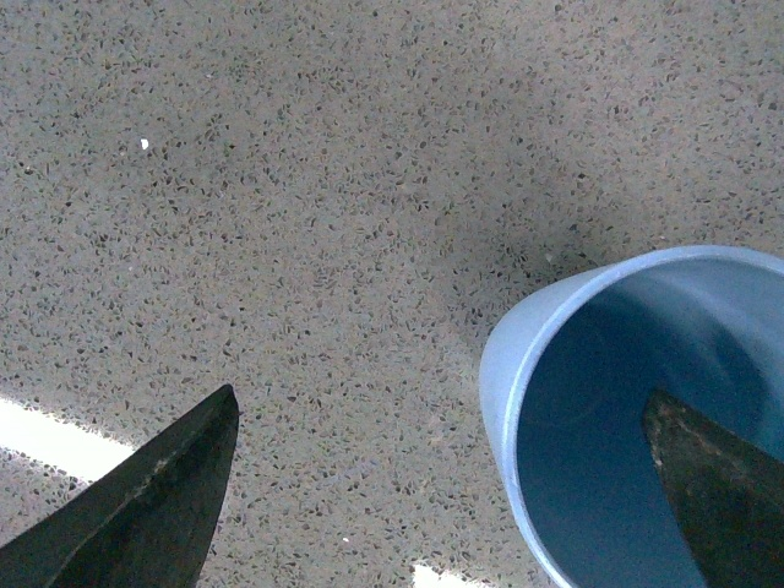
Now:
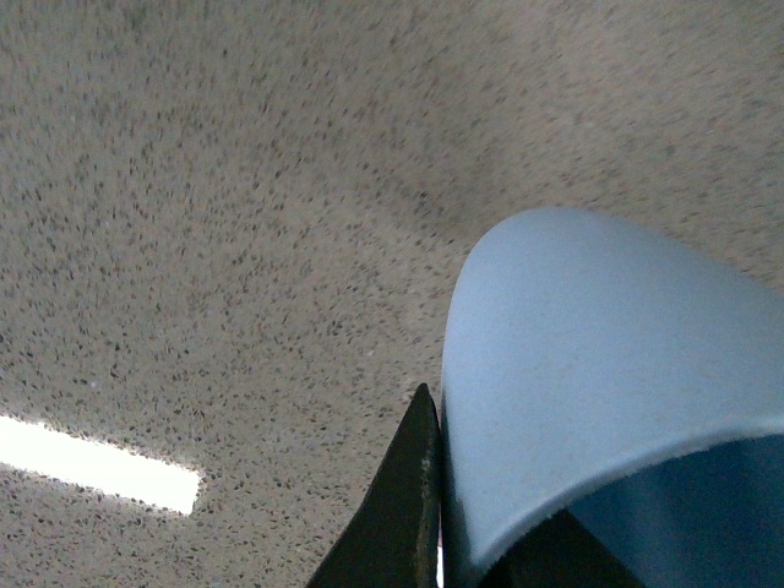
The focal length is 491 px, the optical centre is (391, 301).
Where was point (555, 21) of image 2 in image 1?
out of view
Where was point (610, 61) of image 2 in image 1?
out of view
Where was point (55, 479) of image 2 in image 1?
hidden
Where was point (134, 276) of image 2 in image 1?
[259, 245]
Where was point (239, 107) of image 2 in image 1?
[386, 71]
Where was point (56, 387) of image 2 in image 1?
[166, 361]
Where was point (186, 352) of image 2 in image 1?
[309, 332]
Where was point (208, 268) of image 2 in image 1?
[340, 242]
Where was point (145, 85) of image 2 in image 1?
[288, 44]
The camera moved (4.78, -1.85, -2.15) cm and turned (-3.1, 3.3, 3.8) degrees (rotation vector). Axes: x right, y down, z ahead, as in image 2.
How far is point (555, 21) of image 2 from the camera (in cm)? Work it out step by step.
Match in image 1: out of view, so can't triangulate
Depth ~ 22.2 cm
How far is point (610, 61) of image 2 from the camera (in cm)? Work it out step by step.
Match in image 1: out of view, so can't triangulate
Depth ~ 22.3 cm
